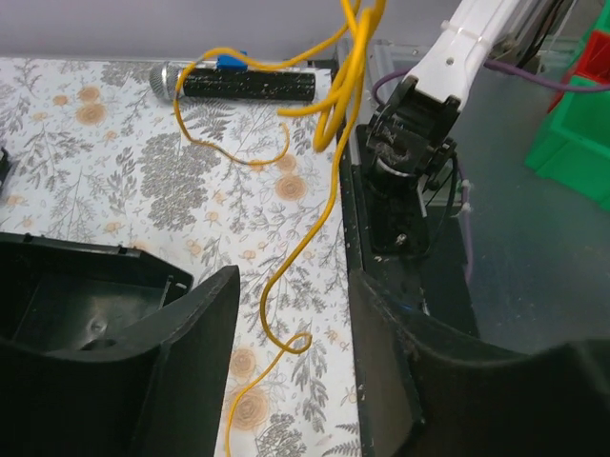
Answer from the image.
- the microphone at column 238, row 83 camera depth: 52.2cm.
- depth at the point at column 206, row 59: 59.6cm.
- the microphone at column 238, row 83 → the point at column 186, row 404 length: 51.2cm.
